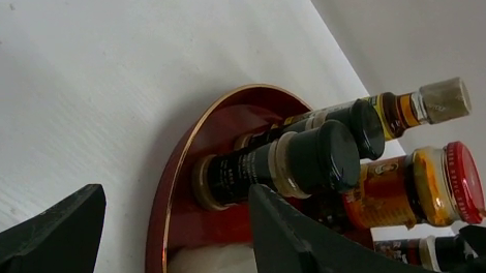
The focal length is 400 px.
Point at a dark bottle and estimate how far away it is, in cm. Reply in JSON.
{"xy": [304, 163], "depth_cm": 22.1}
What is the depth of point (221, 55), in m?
0.349
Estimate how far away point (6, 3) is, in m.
0.217
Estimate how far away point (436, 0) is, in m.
0.482
